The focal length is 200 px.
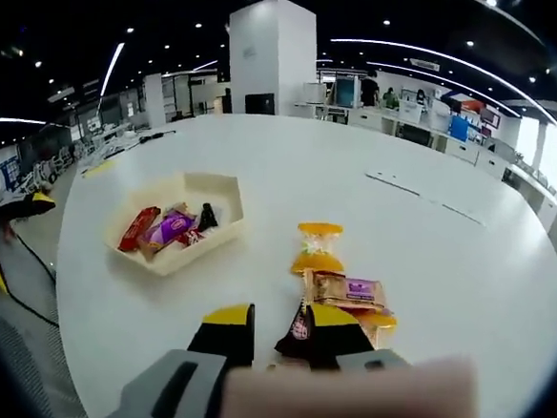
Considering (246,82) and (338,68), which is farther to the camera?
(338,68)

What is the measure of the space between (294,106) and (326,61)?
4.497 metres

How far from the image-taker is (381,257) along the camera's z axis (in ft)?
0.675

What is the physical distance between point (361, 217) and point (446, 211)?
0.198 m

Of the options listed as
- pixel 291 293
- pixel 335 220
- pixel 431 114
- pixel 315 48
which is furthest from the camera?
pixel 315 48

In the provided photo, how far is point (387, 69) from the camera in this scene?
462.7 cm

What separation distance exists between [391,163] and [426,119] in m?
1.955

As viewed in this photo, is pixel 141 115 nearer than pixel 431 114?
No

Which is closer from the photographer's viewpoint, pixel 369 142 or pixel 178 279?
pixel 178 279

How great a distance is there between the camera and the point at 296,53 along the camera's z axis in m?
2.346

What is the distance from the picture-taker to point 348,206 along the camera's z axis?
29.5 centimetres

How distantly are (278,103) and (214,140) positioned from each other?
2297mm

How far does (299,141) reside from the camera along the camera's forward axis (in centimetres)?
61.1

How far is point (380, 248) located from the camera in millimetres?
218

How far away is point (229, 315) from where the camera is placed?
87 millimetres

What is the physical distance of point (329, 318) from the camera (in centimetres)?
9.0

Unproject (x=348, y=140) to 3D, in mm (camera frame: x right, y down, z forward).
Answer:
(244, -240, 646)

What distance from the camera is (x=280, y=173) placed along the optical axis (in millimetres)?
397

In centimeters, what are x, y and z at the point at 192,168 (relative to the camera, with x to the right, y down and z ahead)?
(-20.4, -9.7, 44.1)

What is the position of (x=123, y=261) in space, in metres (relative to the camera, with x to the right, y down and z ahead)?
(-0.202, 0.065, 0.198)

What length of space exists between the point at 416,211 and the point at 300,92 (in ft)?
10.156

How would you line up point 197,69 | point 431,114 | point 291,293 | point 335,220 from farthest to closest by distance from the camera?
point 197,69
point 431,114
point 335,220
point 291,293

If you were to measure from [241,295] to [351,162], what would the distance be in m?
0.401
